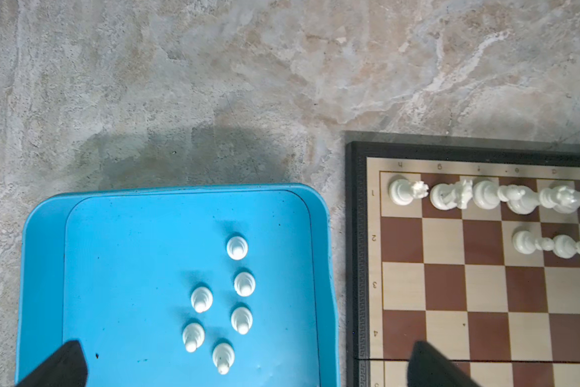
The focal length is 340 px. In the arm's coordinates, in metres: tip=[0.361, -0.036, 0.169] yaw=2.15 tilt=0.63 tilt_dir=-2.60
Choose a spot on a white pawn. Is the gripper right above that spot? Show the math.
White pawn: at (194, 335)
Where the gripper would land: (236, 274)
Offset right in the image: about -0.030 m
Offset up in the image: about -0.038 m
Image right, in the arm's axes = (cos(yaw), sin(yaw)) = (cos(2.15), sin(2.15)) = (-0.547, 0.837)
Image up, in the arm's axes = (-sin(yaw), cos(yaw)) = (-0.837, -0.547)
Move = offset right * image right + offset up * image up = -0.030 * (-0.547, 0.837) + (-0.038) * (-0.837, -0.547) = (0.048, -0.004) m
Target = tip + move = (0.361, -0.036) + (0.048, -0.004) = (0.409, -0.040) m
Distance to move = sqrt(0.048^2 + (-0.004)^2) = 0.048 m
Lined up (within 0.02 m)? 0.048 >= 0.02, so no
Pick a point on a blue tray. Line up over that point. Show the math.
Blue tray: at (121, 251)
Where the gripper would land: (236, 274)
Offset right in the image: about -0.086 m
Offset up in the image: about 0.015 m
Image right, in the arm's axes = (cos(yaw), sin(yaw)) = (cos(2.15), sin(2.15)) = (-0.547, 0.837)
Image up, in the arm's axes = (-sin(yaw), cos(yaw)) = (-0.837, -0.547)
Move = offset right * image right + offset up * image up = -0.086 * (-0.547, 0.837) + 0.015 * (-0.837, -0.547) = (0.034, -0.080) m
Target = tip + move = (0.361, -0.036) + (0.034, -0.080) = (0.395, -0.116) m
Distance to move = sqrt(0.034^2 + (-0.080)^2) = 0.087 m
Lined up to begin with (within 0.02 m)? 0.087 >= 0.02, so no
